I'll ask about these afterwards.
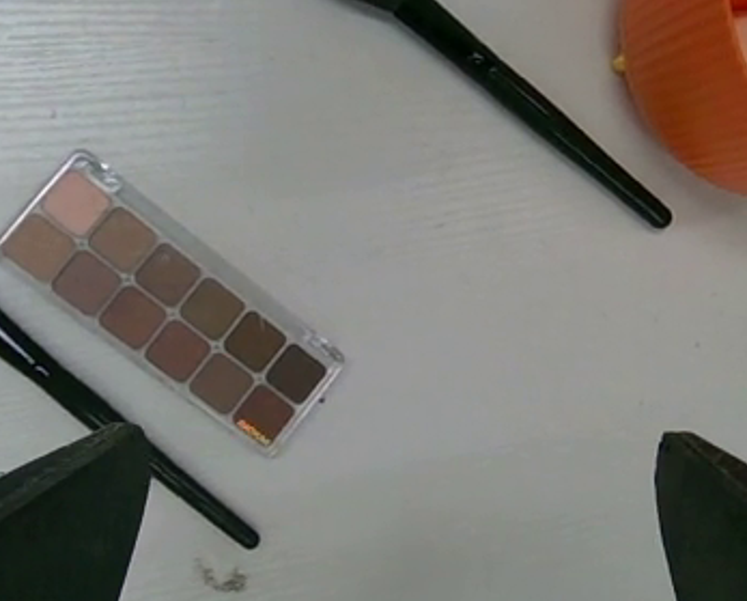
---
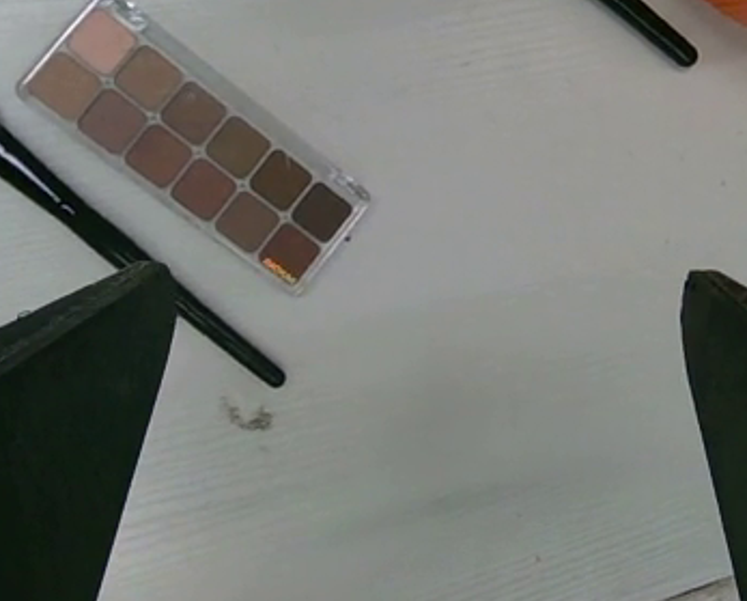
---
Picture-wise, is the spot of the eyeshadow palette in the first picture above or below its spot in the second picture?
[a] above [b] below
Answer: b
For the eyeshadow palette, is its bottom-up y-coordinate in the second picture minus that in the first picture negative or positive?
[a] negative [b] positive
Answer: b
